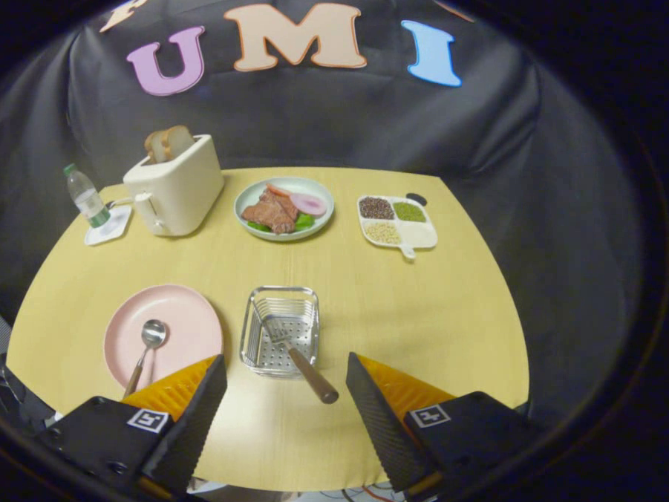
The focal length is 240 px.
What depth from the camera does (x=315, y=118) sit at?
61.7 centimetres

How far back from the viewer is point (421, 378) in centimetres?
27.5

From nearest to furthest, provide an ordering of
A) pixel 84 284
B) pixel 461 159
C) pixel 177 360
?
pixel 177 360
pixel 84 284
pixel 461 159

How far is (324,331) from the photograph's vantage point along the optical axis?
0.323 metres

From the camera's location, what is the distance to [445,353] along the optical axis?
0.990 ft

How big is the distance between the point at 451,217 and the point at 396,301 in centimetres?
31.9

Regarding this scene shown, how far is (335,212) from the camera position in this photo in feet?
1.719

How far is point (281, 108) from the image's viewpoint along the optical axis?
58.3cm

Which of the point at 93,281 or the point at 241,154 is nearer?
the point at 93,281

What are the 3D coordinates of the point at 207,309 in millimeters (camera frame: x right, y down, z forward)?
(-180, 96, 306)

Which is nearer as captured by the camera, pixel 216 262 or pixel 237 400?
pixel 237 400

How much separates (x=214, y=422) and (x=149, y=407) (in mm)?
239

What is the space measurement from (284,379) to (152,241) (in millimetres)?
422

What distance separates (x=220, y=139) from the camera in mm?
639

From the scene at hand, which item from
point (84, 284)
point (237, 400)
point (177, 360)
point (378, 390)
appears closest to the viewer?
point (378, 390)

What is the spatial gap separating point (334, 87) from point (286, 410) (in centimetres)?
81.5

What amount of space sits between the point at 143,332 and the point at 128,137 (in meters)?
0.800

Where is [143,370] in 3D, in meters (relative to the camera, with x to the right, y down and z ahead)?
(-0.270, 0.201, 0.230)

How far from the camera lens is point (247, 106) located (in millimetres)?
565

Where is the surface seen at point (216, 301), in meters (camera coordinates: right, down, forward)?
(-0.183, 0.091, 0.341)

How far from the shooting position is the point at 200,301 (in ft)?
1.024

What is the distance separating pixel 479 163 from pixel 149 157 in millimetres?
898

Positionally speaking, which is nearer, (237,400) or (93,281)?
(237,400)
